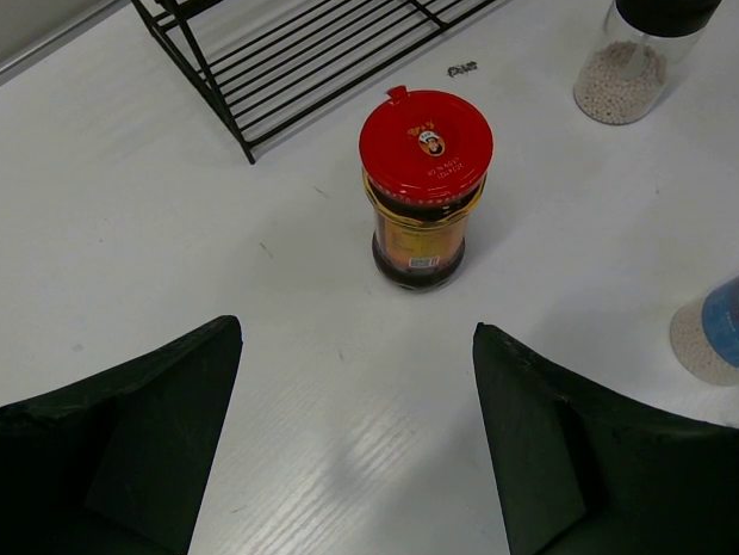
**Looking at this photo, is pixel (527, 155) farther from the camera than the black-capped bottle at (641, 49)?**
Yes

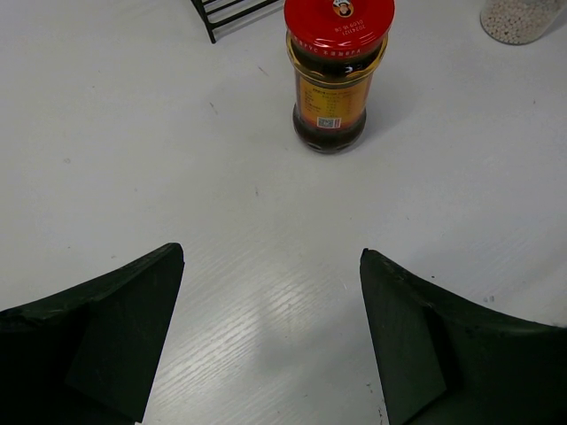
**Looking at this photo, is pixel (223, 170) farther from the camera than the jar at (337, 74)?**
Yes

